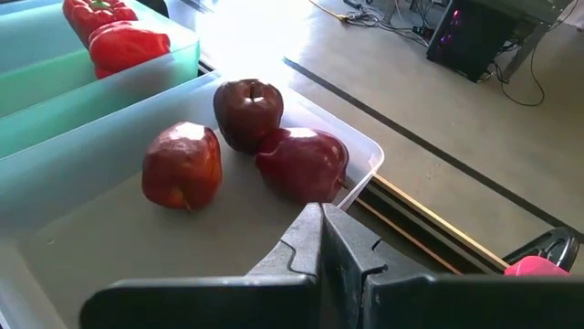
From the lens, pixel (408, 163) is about 160 cm away.
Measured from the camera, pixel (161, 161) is 23 cm away.
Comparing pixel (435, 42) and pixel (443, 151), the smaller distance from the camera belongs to pixel (443, 151).
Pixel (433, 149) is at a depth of 171 cm.
